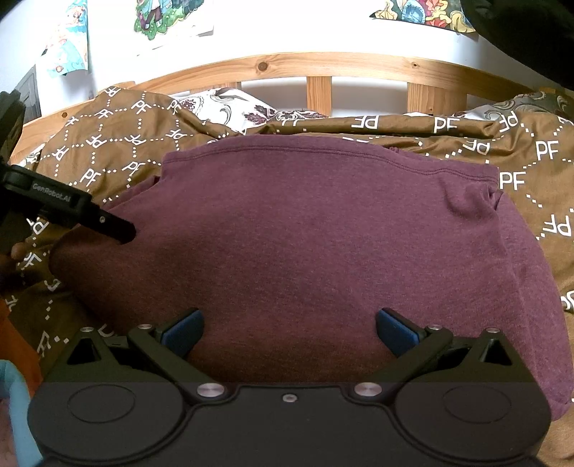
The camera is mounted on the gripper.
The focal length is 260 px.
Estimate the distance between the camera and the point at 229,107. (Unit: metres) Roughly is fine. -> 0.46
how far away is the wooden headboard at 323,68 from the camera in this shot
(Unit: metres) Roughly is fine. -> 0.42
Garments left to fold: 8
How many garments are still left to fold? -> There are 8 garments left to fold.
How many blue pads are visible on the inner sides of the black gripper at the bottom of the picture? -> There are two blue pads.
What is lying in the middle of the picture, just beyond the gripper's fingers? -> It is a maroon piece of fabric that looks like a garment.
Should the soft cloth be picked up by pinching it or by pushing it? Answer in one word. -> Pinching
